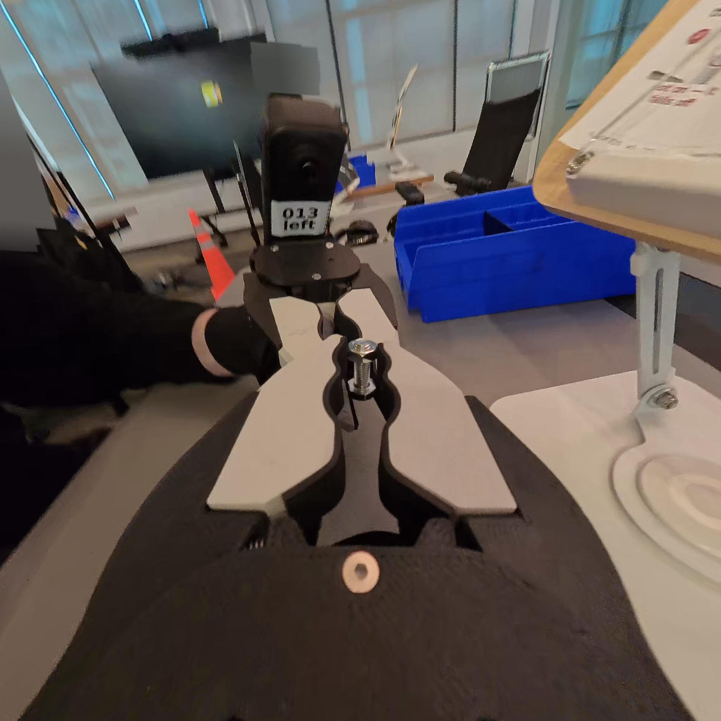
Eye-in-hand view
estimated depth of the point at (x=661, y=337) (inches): 7.5
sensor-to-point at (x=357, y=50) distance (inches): 150.3
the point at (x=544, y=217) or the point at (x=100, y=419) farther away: point at (x=100, y=419)
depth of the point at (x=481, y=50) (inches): 152.7
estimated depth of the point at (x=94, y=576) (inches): 8.0
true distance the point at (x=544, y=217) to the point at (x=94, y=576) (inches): 26.5
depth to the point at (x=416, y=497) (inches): 2.7
